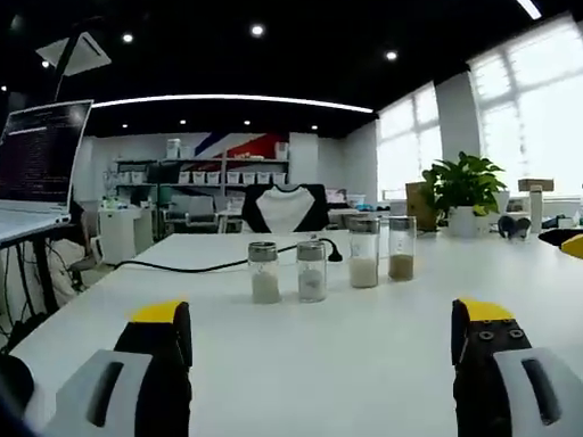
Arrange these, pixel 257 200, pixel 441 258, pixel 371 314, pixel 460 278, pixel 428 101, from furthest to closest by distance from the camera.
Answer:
pixel 428 101 > pixel 257 200 > pixel 441 258 > pixel 460 278 > pixel 371 314

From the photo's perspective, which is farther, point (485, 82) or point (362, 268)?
point (485, 82)

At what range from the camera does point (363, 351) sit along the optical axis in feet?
0.707

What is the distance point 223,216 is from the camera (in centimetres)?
301.4

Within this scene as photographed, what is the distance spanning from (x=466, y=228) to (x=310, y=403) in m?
0.945

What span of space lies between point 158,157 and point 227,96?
2.491 meters

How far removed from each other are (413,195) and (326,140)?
4727 mm

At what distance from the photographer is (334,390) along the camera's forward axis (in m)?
0.159

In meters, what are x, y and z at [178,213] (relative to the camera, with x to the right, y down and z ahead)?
(-2.318, -0.065, 4.502)

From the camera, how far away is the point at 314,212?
1264 millimetres

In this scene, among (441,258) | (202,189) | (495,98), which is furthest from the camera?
(202,189)

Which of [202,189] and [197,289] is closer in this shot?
[197,289]

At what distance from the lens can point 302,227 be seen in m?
1.249

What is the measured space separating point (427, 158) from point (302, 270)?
11.008 ft

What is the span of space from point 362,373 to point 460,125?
3.098m

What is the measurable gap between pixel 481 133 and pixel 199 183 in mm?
5056

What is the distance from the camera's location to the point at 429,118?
2.785m

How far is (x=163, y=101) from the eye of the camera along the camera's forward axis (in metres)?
3.816

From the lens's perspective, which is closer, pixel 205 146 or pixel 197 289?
pixel 197 289

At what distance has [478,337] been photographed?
0.058m

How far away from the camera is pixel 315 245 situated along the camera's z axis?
0.352 meters

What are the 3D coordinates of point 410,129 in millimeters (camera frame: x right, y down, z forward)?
(1857, -1403, 3251)

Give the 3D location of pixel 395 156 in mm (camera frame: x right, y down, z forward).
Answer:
(1759, -1047, 3697)
